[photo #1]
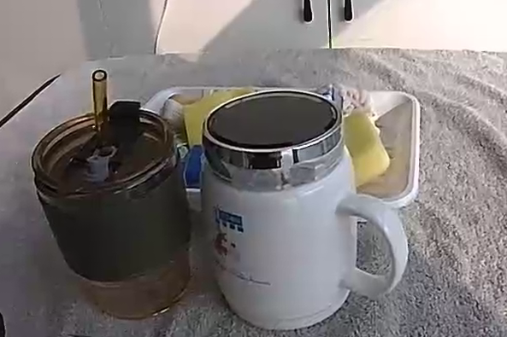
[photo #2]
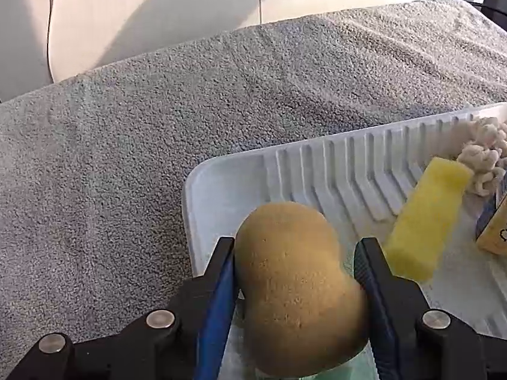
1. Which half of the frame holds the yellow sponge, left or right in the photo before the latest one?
Right
